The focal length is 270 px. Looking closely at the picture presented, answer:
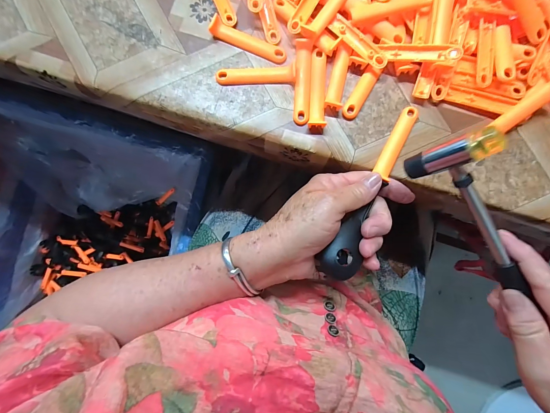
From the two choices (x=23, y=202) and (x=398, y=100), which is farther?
(x=23, y=202)

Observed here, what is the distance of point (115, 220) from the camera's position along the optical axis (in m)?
0.907

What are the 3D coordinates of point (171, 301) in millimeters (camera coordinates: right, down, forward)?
(-85, 77, 218)

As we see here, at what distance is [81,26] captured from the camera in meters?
0.264

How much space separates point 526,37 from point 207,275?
0.350m

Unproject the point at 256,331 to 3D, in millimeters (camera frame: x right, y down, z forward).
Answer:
(-14, 95, 205)

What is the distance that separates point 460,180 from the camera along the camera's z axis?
19.2cm

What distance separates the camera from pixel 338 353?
198mm

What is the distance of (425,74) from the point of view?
24.4 centimetres

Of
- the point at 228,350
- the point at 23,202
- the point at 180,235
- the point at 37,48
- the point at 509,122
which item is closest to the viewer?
the point at 228,350

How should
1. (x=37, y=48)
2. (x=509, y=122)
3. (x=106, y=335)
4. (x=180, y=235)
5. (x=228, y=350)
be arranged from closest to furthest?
(x=228, y=350) → (x=106, y=335) → (x=509, y=122) → (x=37, y=48) → (x=180, y=235)

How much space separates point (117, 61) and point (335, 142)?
22.7 cm

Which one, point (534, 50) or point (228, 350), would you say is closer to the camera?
point (228, 350)

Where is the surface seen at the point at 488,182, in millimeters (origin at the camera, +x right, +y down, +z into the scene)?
(194, -22, 244)

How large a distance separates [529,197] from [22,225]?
3.746ft

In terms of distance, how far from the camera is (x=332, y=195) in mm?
213

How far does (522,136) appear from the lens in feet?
0.812

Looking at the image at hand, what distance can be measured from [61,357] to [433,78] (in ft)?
1.161

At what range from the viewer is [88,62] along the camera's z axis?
0.859ft

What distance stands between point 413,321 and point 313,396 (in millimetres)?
273

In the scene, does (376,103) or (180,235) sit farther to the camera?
(180,235)

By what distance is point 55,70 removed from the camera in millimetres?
261

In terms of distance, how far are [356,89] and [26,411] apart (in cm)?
31.3
